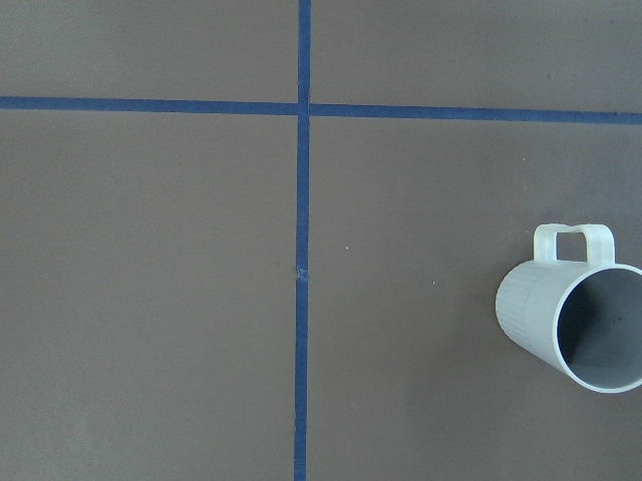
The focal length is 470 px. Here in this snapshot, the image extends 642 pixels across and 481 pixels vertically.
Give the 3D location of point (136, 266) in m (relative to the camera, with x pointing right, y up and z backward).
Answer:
(-0.147, -0.018, -0.373)

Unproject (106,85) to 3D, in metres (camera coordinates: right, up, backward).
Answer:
(-0.170, 0.125, -0.369)

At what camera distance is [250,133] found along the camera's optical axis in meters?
0.375

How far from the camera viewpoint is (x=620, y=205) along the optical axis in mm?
393

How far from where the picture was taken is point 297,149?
1.239 feet

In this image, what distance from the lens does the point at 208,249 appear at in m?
0.376

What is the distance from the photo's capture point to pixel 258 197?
37.7cm

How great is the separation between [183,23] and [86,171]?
140 mm

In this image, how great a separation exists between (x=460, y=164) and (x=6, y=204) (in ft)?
1.199

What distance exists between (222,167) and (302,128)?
72 millimetres

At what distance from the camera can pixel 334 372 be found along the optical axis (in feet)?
1.260

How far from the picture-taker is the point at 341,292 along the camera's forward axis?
15.06 inches

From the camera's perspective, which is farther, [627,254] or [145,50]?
[627,254]

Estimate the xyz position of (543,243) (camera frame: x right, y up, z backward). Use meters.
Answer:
(0.179, 0.000, -0.377)

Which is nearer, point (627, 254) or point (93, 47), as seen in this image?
point (93, 47)

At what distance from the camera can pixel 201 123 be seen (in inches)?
14.69

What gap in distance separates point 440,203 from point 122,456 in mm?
331

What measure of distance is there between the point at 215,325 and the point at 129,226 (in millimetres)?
104

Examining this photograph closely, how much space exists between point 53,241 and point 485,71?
0.374 meters

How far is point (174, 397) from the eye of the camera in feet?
1.238
